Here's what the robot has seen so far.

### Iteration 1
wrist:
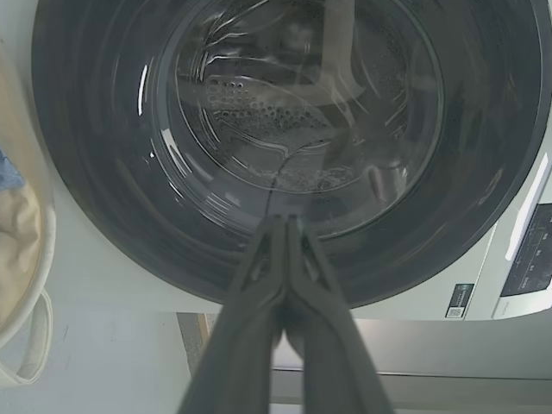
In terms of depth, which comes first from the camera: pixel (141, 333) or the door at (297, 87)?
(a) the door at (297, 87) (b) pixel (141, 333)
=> (a) the door at (297, 87)
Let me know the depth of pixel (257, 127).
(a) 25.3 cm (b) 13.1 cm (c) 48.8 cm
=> (c) 48.8 cm
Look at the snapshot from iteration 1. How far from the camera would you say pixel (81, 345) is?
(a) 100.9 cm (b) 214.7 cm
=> (a) 100.9 cm

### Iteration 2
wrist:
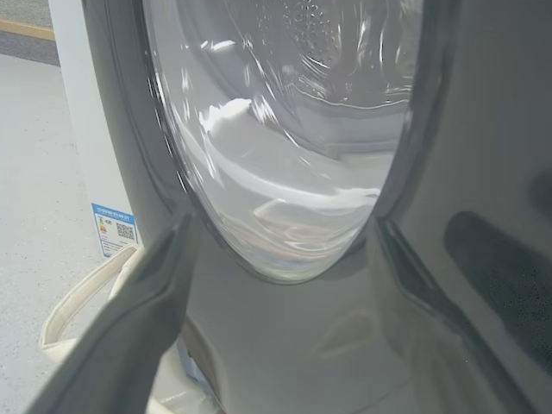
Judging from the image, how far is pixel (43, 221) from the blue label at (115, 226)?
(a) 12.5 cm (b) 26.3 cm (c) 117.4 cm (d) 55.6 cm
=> (b) 26.3 cm
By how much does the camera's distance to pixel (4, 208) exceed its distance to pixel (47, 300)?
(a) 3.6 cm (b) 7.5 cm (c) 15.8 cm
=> (c) 15.8 cm
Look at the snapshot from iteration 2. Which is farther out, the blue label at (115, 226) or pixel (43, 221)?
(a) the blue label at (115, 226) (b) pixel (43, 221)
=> (b) pixel (43, 221)
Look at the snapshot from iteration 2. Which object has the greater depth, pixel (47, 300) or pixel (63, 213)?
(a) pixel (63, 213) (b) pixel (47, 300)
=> (a) pixel (63, 213)

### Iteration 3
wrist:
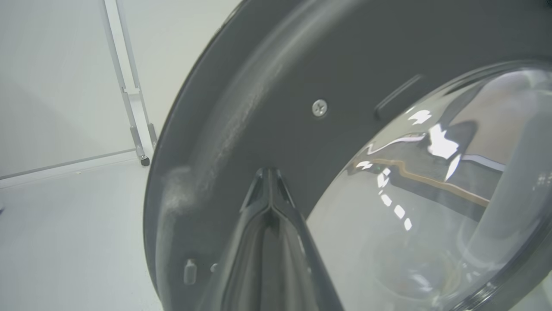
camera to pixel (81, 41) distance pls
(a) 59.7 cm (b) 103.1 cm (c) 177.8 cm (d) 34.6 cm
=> (a) 59.7 cm
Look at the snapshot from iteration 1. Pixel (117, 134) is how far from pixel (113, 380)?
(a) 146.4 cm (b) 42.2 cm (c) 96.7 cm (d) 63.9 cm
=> (c) 96.7 cm

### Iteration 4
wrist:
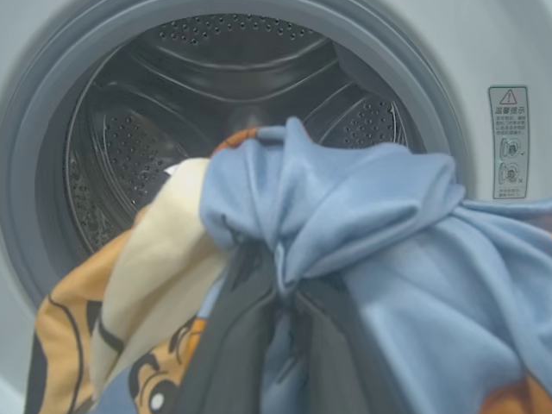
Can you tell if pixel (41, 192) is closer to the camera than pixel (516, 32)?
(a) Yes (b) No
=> (b) No
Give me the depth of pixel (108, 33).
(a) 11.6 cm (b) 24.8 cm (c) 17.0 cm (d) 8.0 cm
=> (b) 24.8 cm
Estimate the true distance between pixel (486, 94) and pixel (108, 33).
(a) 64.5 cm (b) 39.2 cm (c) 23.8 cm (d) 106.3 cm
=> (c) 23.8 cm
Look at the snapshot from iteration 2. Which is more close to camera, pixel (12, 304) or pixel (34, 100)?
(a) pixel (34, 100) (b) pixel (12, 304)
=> (b) pixel (12, 304)
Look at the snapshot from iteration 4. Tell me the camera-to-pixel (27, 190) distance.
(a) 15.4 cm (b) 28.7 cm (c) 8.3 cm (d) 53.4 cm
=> (b) 28.7 cm
